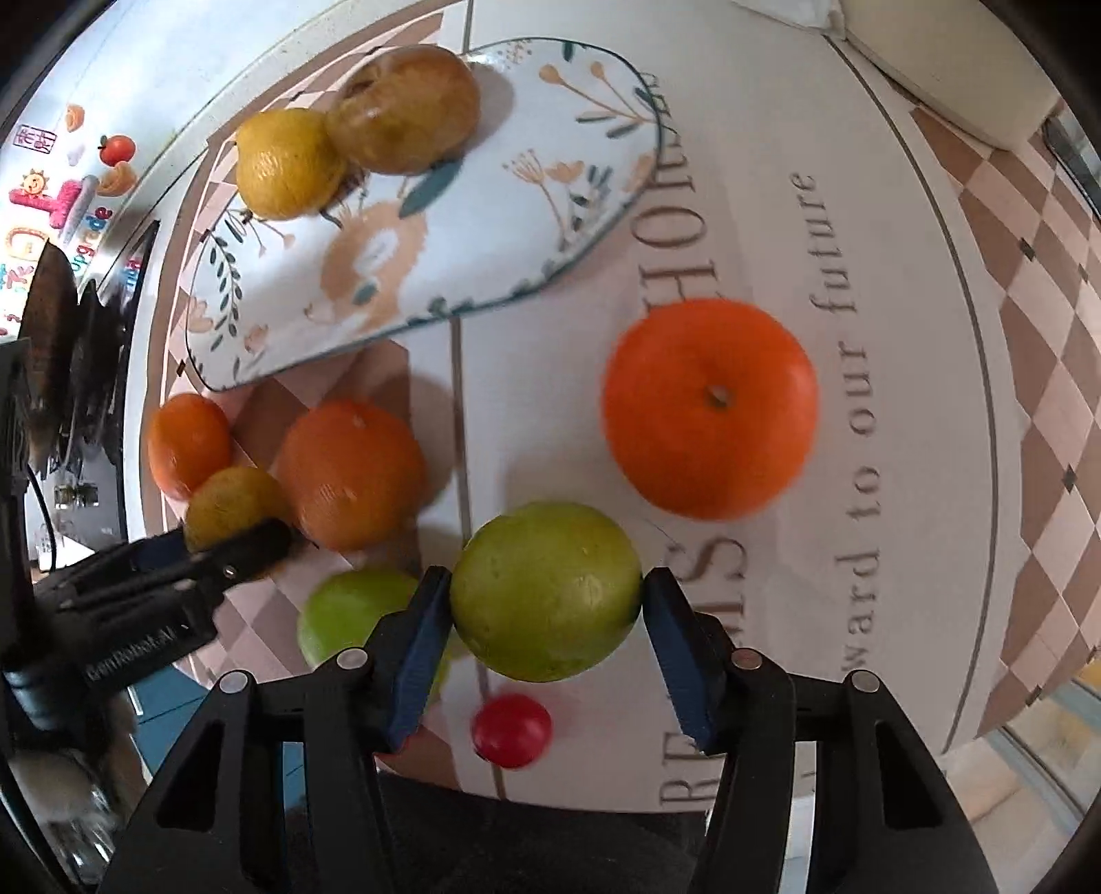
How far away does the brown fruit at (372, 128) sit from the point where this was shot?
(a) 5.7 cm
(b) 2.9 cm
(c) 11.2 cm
(c) 11.2 cm
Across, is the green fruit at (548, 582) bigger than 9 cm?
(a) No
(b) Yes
(a) No
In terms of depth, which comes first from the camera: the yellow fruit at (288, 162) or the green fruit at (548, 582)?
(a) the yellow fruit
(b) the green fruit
(b) the green fruit
